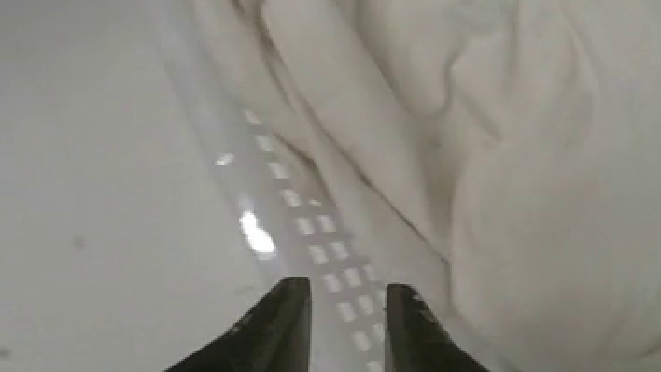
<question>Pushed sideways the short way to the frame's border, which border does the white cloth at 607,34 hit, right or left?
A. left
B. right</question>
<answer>B</answer>
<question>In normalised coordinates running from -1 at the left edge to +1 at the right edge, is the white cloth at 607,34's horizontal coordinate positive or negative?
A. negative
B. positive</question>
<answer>B</answer>
